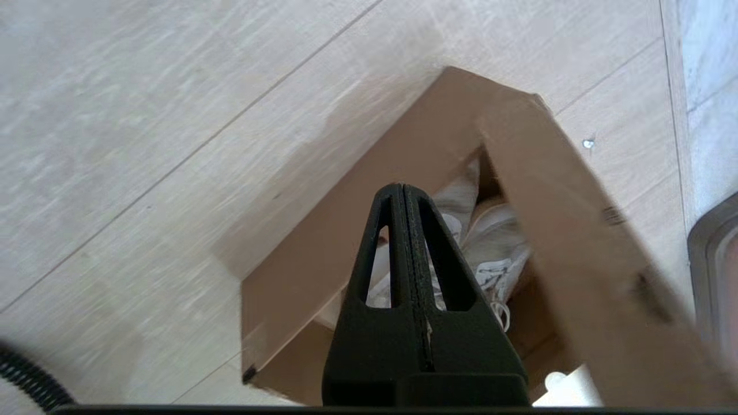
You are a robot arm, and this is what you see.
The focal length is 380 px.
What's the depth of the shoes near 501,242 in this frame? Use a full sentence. In this image, the depth of the shoes near 501,242 is roughly 35.7 cm.
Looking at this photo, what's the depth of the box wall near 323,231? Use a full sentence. From where the picture was taken, the box wall near 323,231 is about 34.1 cm away.
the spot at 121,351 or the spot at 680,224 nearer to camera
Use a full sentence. When the spot at 121,351 and the spot at 680,224 are compared by distance to the camera, the closer is the spot at 121,351.
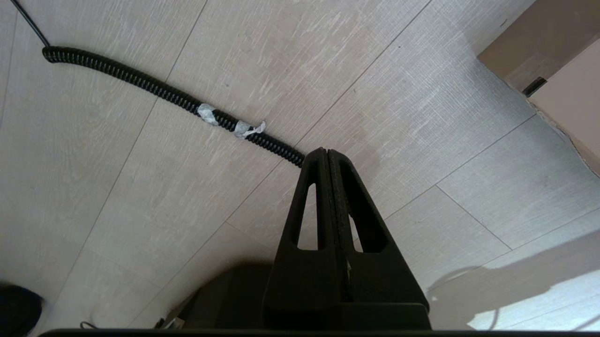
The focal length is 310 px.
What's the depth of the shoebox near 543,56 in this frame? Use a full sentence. In this image, the depth of the shoebox near 543,56 is roughly 26.6 cm.
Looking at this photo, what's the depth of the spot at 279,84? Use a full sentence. From where the picture was taken, the spot at 279,84 is about 41.7 cm away.
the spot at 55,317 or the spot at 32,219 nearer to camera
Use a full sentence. When the spot at 55,317 and the spot at 32,219 are compared by distance to the camera, the closer is the spot at 32,219.
